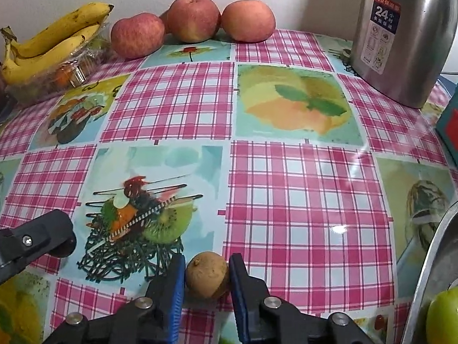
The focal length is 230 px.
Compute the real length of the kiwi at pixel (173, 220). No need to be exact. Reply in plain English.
Measured along its longest side, the kiwi at pixel (173, 220) is about 4 cm.

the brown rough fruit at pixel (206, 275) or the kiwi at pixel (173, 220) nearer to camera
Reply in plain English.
In the comparison between the brown rough fruit at pixel (206, 275) and the kiwi at pixel (173, 220), the closer to the camera is the brown rough fruit.

